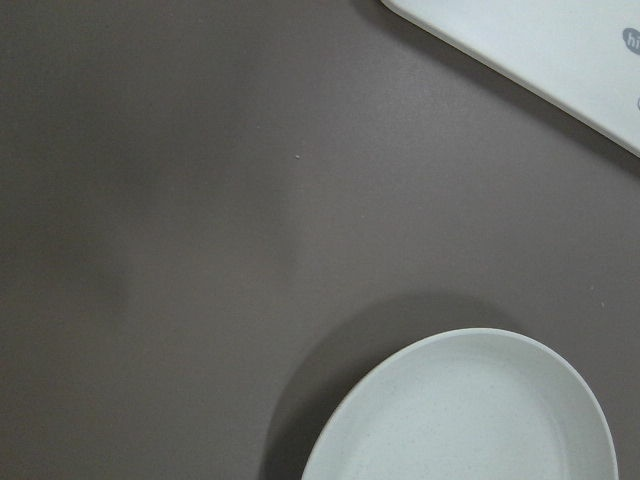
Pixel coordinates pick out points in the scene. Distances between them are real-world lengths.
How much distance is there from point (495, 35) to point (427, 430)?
0.24 meters

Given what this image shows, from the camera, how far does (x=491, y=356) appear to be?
0.27m

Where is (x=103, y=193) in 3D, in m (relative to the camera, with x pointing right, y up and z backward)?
(-0.103, 0.023, -0.221)

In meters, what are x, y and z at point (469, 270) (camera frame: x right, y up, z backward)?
(0.089, -0.017, -0.278)

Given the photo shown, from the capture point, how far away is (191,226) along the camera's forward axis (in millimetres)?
233

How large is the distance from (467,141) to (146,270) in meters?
0.20

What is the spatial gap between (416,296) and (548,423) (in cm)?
11.8

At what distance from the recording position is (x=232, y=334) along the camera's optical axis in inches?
9.34

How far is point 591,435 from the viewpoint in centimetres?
27.5

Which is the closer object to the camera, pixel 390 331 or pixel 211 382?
pixel 211 382

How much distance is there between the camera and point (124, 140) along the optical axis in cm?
22.5

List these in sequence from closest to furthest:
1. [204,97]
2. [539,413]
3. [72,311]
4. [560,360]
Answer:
[72,311]
[204,97]
[560,360]
[539,413]

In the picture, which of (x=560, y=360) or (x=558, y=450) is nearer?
(x=560, y=360)

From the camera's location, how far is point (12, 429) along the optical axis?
20.8cm

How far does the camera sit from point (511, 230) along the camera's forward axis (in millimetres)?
288

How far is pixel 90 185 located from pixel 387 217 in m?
0.15

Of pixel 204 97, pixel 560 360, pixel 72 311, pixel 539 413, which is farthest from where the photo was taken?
pixel 539 413

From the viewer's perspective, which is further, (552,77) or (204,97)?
(552,77)

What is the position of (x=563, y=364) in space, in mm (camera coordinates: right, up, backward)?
(137, -69, -262)

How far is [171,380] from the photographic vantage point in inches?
8.98

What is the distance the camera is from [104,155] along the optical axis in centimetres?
22.2

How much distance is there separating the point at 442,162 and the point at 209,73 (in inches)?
5.50

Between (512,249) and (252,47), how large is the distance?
19.3 cm
